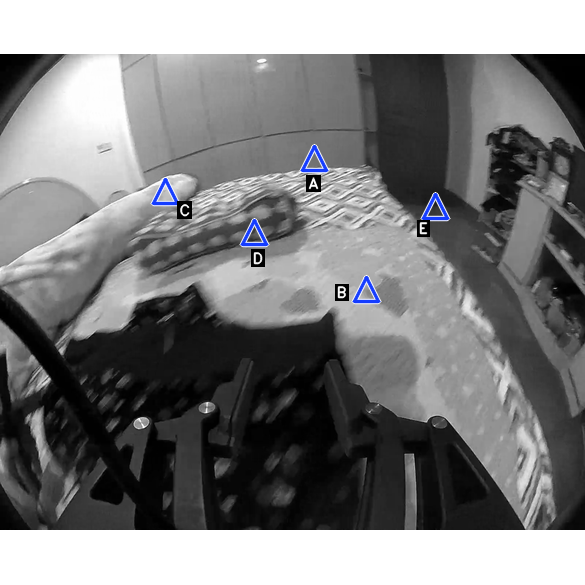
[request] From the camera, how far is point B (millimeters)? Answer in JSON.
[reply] {"answer_mm": 346}
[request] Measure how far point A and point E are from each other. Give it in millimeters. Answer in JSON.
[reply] {"answer_mm": 1484}
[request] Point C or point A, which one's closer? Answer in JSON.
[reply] {"answer": "point C"}
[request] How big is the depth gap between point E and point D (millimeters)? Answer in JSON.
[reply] {"answer_mm": 1509}
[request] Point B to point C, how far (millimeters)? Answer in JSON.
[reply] {"answer_mm": 956}
